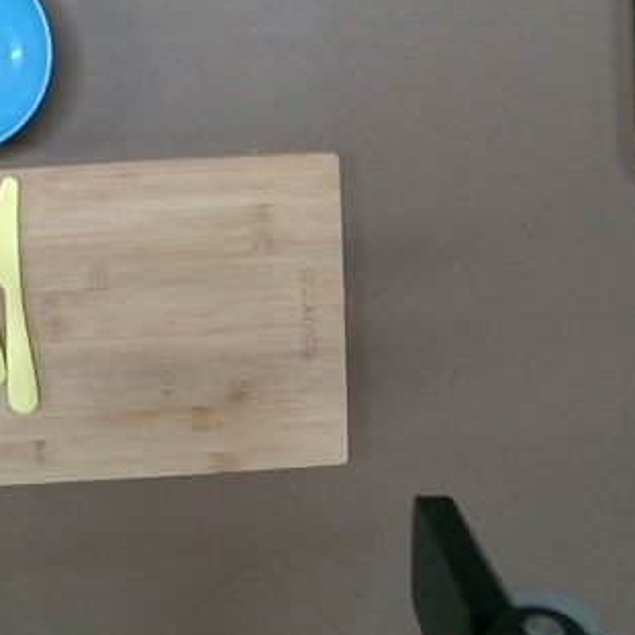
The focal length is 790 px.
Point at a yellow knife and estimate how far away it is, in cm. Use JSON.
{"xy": [5, 227], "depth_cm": 56.3}
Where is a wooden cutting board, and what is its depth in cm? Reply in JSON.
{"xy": [186, 276], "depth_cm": 57.4}
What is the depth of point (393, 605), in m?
0.630
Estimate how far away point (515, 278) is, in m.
0.598
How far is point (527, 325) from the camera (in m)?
0.603
